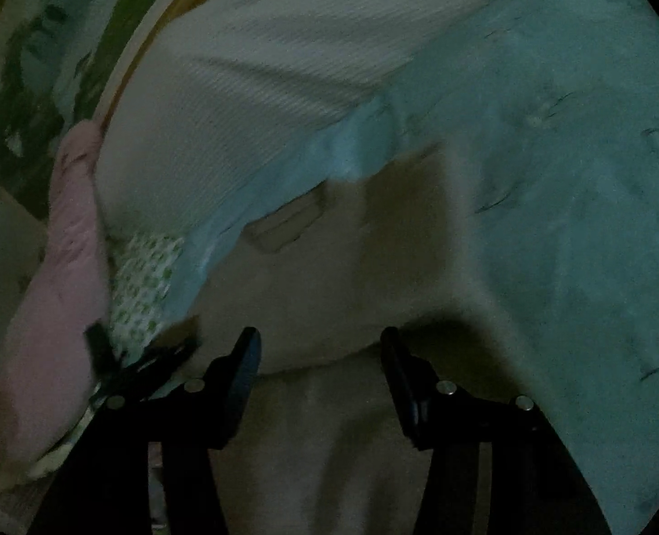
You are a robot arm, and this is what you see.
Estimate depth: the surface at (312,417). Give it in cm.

about 21 cm

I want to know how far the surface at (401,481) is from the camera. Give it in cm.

about 13 cm

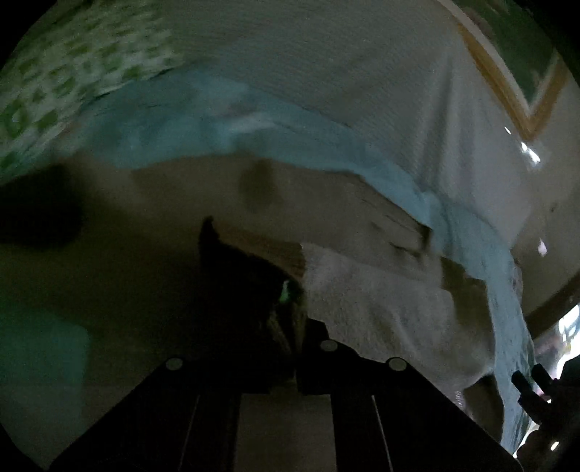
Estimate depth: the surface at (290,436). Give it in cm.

about 10 cm

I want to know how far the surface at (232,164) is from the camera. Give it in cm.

about 20 cm

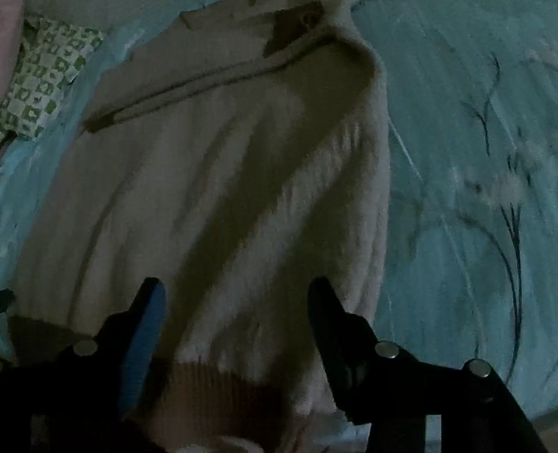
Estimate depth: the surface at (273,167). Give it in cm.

about 23 cm

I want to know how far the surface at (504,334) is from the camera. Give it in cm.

about 13 cm

